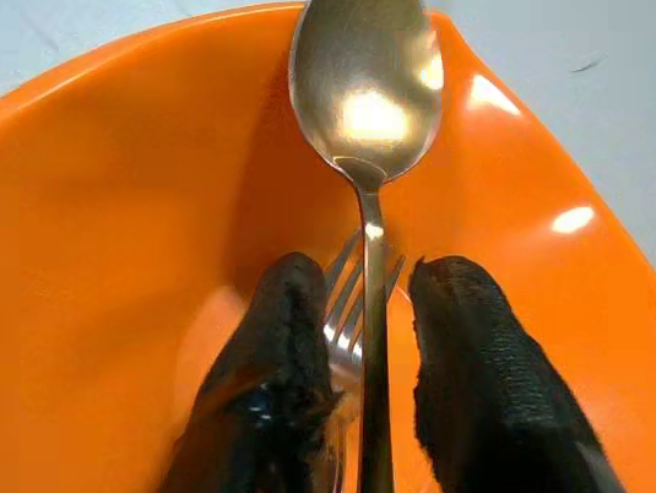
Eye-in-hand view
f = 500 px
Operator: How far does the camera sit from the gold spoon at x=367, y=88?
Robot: About 0.121 m.
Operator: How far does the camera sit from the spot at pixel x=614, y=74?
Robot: About 0.296 m.
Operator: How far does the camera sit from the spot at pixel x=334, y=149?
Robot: About 0.118 m.
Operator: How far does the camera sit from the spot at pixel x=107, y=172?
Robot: About 0.102 m.
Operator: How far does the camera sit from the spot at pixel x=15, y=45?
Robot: About 0.147 m.
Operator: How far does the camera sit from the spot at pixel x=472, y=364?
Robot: About 0.068 m.
